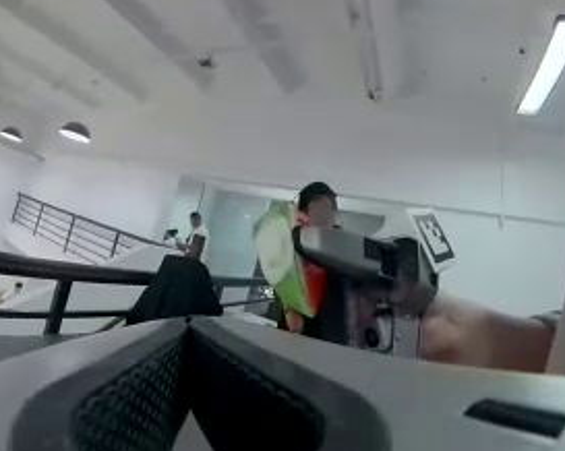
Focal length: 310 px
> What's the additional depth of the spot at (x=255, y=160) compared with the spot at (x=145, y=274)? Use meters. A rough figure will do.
2.8 m
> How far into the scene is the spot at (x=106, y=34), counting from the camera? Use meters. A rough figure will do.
3.3 m
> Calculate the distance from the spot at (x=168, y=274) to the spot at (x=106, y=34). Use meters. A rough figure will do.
3.8 m
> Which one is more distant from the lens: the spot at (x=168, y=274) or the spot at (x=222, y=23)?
the spot at (x=222, y=23)
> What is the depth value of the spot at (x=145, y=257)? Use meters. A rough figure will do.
3.4 m
